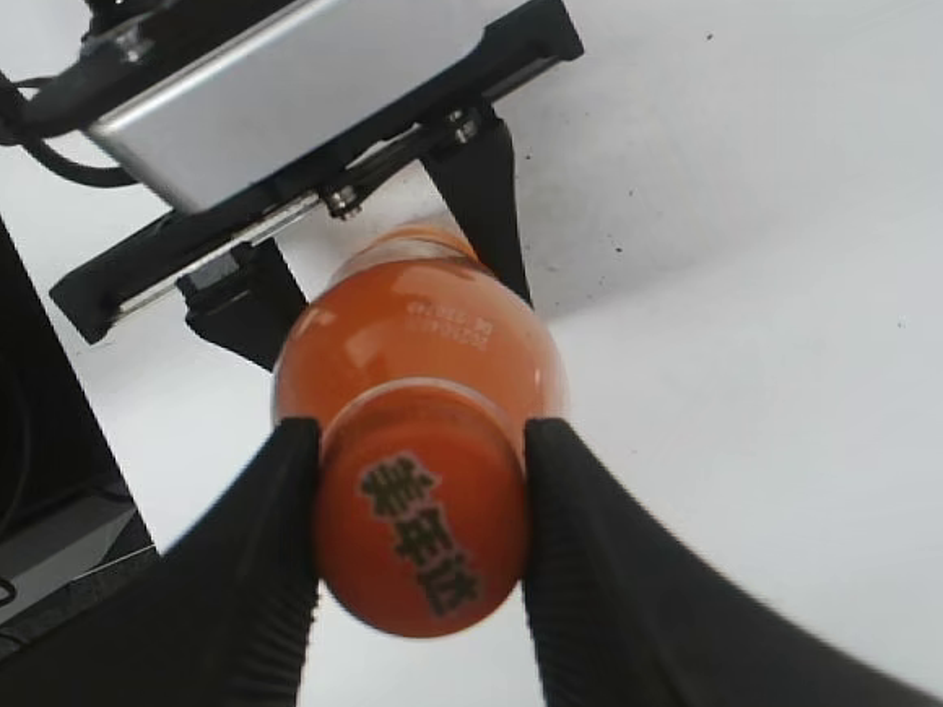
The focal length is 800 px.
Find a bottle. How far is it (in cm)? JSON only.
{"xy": [420, 364], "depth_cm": 14.4}
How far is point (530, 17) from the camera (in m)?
0.226
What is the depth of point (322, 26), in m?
0.135
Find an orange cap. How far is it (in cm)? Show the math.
Location: (420, 516)
Edges: (421, 384), (421, 636)
Span in pixels = 636 - 384 = 252 px
True span ≈ 3.4 cm
Distance from the camera = focal length * true span / span in pixels = 800 * 3.4 / 252 = 10.8 cm
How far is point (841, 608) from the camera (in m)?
0.346
